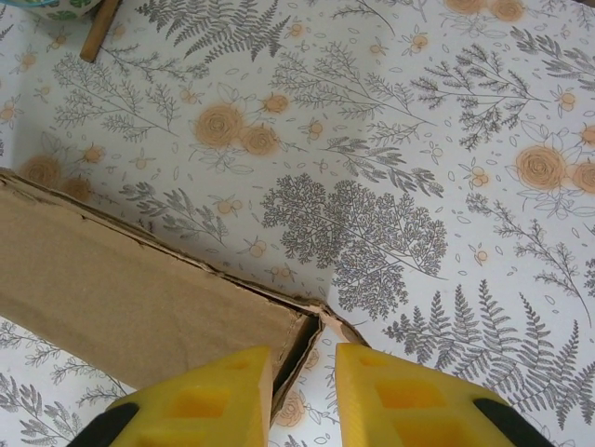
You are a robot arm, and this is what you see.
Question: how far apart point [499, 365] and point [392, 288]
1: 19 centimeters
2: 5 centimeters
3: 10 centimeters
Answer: 3

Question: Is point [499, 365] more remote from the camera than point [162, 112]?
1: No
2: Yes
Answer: 1

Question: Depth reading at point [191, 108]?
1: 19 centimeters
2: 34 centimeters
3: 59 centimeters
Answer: 2

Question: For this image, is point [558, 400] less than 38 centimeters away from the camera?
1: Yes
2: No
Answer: 1

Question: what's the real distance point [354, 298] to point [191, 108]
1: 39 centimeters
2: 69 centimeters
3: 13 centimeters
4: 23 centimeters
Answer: 4

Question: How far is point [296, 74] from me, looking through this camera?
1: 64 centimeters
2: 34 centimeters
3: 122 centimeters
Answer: 2

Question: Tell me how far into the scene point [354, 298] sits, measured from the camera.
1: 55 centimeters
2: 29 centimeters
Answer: 2

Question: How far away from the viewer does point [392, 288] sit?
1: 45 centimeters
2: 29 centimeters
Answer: 2

